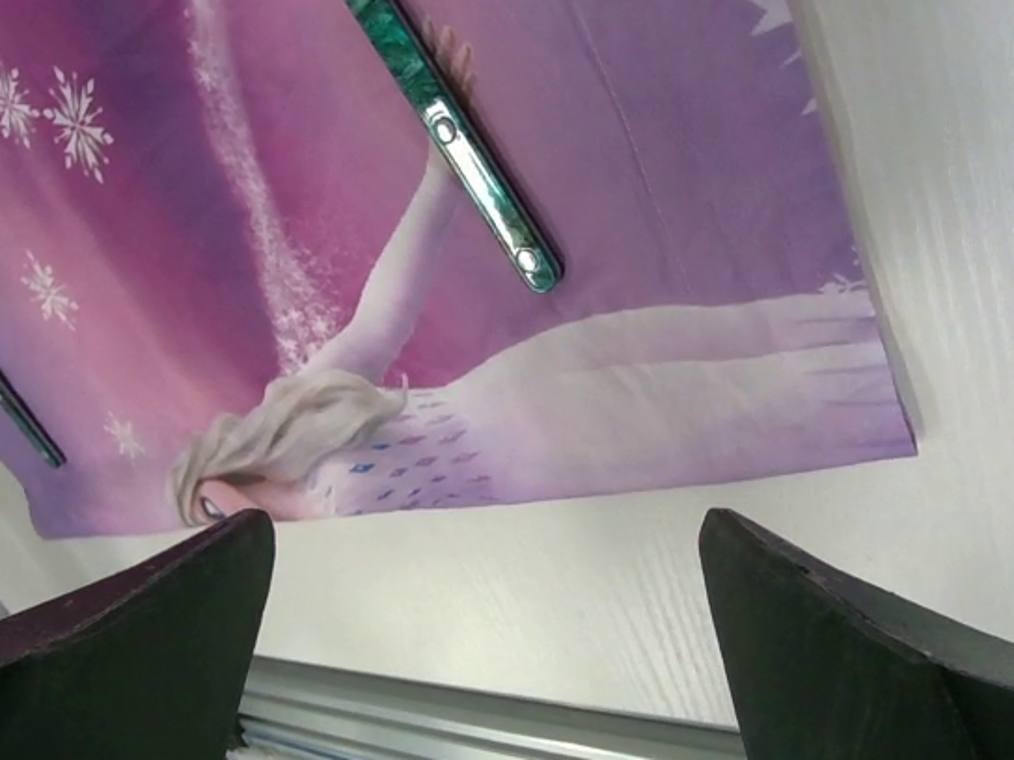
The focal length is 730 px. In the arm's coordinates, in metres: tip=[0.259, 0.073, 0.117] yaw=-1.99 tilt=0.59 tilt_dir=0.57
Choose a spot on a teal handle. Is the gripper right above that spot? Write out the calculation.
Teal handle: at (368, 4)
Going straight down, the gripper lands at: (650, 330)
Error right in the picture ≈ -0.091 m
Error up in the picture ≈ 0.086 m
Picture right, in the arm's axes = (cos(yaw), sin(yaw)) = (cos(-1.99), sin(-1.99)) = (-0.407, -0.913)
Picture up, in the arm's axes = (-sin(yaw), cos(yaw)) = (0.913, -0.407)
Move = error right × picture right + error up × picture up = -0.091 × (-0.407, -0.913) + 0.086 × (0.913, -0.407) = (0.116, 0.048) m
Goal = tip + move = (0.259, 0.073) + (0.116, 0.048) = (0.375, 0.121) m
Distance to move = √(0.116² + 0.048²) = 0.126 m
Lined up (within 0.02 m)? 0.126 ≥ 0.02, so no
